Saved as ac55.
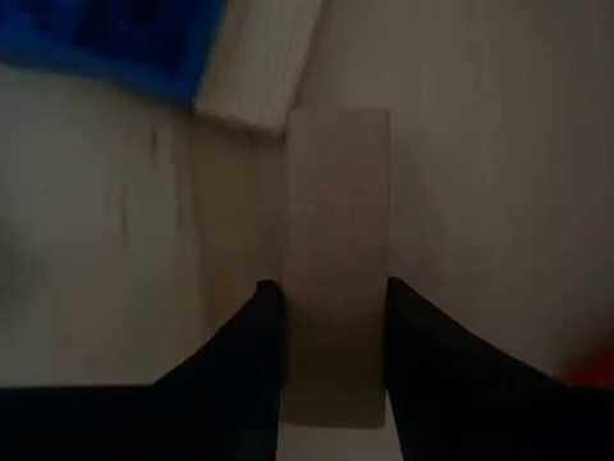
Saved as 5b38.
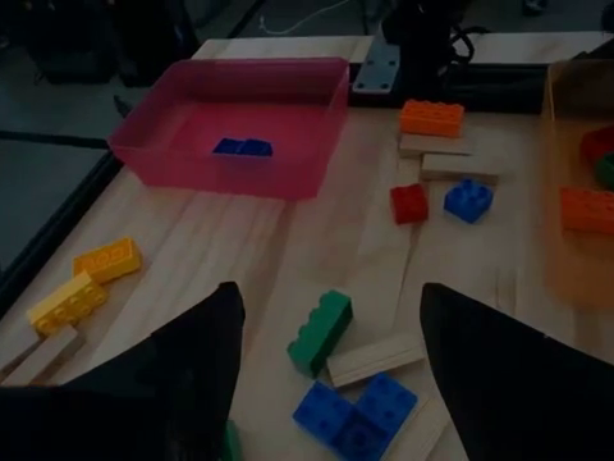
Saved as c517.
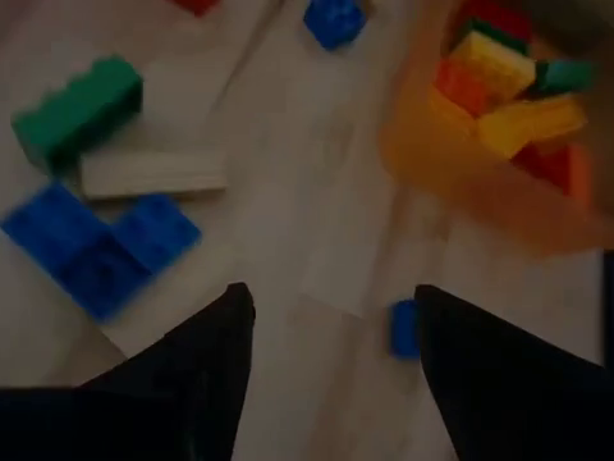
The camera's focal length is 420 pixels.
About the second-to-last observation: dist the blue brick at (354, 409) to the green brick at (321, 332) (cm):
6.0
